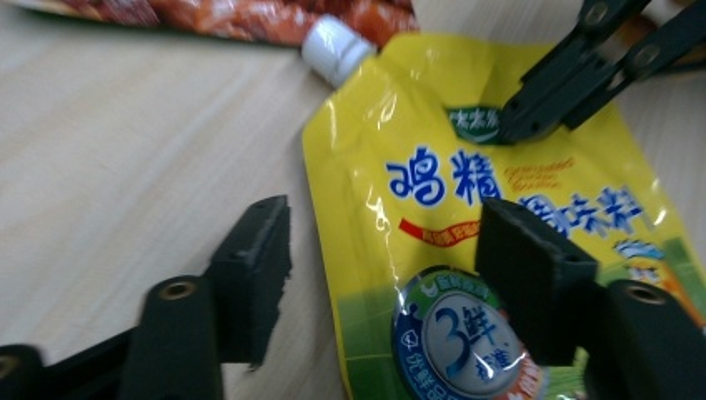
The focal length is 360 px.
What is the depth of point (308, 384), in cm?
10.3
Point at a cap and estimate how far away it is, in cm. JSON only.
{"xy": [337, 49], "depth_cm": 13.0}
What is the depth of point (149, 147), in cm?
12.3
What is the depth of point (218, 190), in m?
0.12
